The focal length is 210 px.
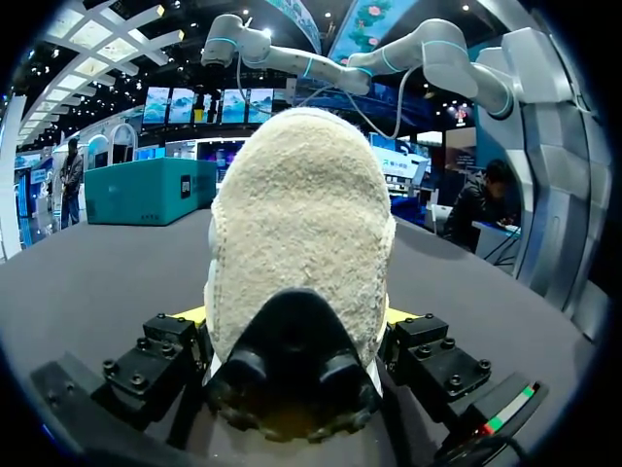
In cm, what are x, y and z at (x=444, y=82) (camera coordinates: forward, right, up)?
(28.8, 31.9, 34.3)

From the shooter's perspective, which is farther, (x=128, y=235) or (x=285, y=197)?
(x=128, y=235)

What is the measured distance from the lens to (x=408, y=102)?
338.9cm

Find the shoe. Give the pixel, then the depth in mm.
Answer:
(295,204), 56 mm

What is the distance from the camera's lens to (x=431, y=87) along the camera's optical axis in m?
3.219

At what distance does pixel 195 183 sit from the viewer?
19.33 inches

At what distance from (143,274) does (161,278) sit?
30 mm

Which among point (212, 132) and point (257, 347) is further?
point (212, 132)

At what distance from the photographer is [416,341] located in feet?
0.200

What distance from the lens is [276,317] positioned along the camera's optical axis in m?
0.051

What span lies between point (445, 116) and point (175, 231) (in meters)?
5.695

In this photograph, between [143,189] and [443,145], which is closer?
[143,189]

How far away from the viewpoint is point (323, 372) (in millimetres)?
46

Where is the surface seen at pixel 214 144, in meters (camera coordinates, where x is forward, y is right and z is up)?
(4.720, -2.387, 2.339)

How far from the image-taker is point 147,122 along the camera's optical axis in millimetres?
3835

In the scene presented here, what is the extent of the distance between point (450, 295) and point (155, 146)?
20.986ft

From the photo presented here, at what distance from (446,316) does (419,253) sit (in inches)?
6.74

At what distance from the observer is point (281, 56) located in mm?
497
